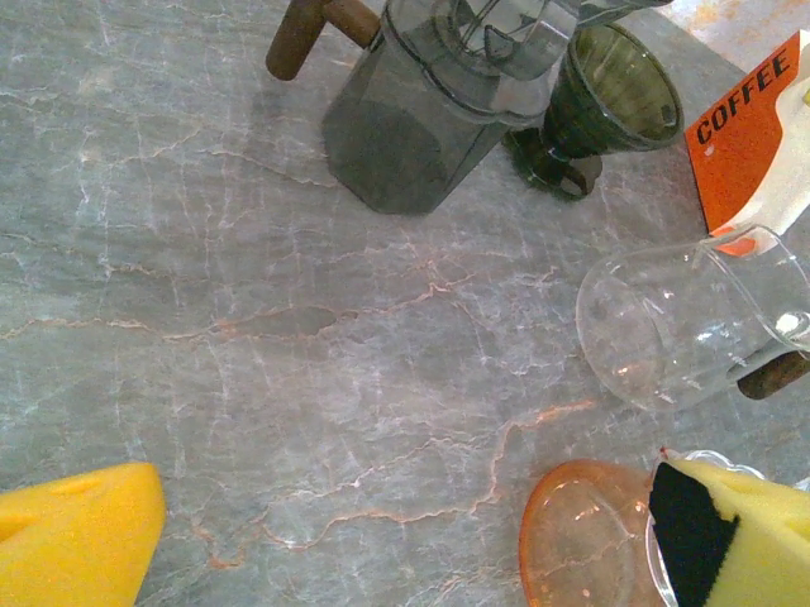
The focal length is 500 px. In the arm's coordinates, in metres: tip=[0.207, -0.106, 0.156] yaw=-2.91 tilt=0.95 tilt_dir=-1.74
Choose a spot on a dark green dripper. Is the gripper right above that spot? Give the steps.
Dark green dripper: pixel (614, 95)
Going straight down, the gripper lands at: (244, 502)
Gap right in the picture ≈ 0.229 m
Gap up in the picture ≈ 0.287 m
Picture right, in the arm's axes = (cos(yaw), sin(yaw)) = (cos(-2.91), sin(-2.91)) = (-0.973, -0.230)
Picture up, in the arm's axes = (-sin(yaw), cos(yaw)) = (0.230, -0.973)
Move = gap right × picture right + gap up × picture up = 0.229 × (-0.973, -0.230) + 0.287 × (0.230, -0.973) = (-0.157, -0.332) m
Target = tip + move = (0.207, -0.106) + (-0.157, -0.332) = (0.050, -0.438) m
Length of the move = √((-0.157)² + (-0.332)²) = 0.367 m
Lined up (within 0.02 m)? 0.367 ≥ 0.02, so no
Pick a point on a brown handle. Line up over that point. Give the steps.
Brown handle: pixel (298, 30)
Going straight down, the gripper lands at: (244, 502)
Gap right in the picture ≈ -0.010 m (as if seen from straight overhead; perspective puts the point's pixel right of the landing spot)
Gap up in the picture ≈ 0.224 m
Picture right, in the arm's axes = (cos(yaw), sin(yaw)) = (cos(-2.91), sin(-2.91)) = (-0.973, -0.230)
Picture up, in the arm's axes = (-sin(yaw), cos(yaw)) = (0.230, -0.973)
Move = gap right × picture right + gap up × picture up = -0.010 × (-0.973, -0.230) + 0.224 × (0.230, -0.973) = (0.061, -0.216) m
Target = tip + move = (0.207, -0.106) + (0.061, -0.216) = (0.268, -0.322) m
Length of the move = √(0.061² + (-0.216)²) = 0.224 m
Already lined up (within 0.02 m)? 0.224 ≥ 0.02, so no
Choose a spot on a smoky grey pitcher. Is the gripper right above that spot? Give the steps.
Smoky grey pitcher: pixel (405, 141)
Going straight down, the gripper lands at: (244, 502)
Gap right in the picture ≈ 0.050 m
Gap up in the picture ≈ 0.171 m
Picture right, in the arm's axes = (cos(yaw), sin(yaw)) = (cos(-2.91), sin(-2.91)) = (-0.973, -0.230)
Picture up, in the arm's axes = (-sin(yaw), cos(yaw)) = (0.230, -0.973)
Move = gap right × picture right + gap up × picture up = 0.050 × (-0.973, -0.230) + 0.171 × (0.230, -0.973) = (-0.009, -0.178) m
Target = tip + move = (0.207, -0.106) + (-0.009, -0.178) = (0.198, -0.284) m
Length of the move = √((-0.009)² + (-0.178)²) = 0.178 m
Lined up (within 0.02 m)? 0.178 ≥ 0.02, so no
